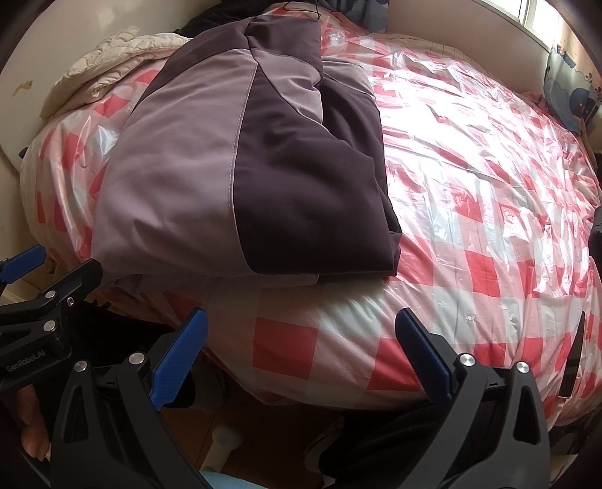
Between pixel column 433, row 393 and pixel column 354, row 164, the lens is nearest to pixel column 433, row 393.
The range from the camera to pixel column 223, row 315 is 0.216 meters.
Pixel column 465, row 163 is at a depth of 0.306 meters.
